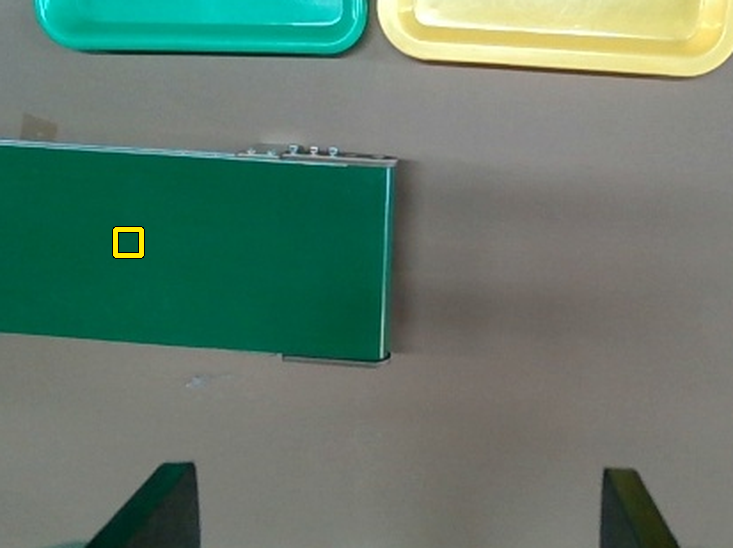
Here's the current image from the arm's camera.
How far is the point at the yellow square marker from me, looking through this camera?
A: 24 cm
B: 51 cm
B

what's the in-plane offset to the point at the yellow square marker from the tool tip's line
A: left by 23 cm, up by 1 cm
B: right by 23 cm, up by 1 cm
A

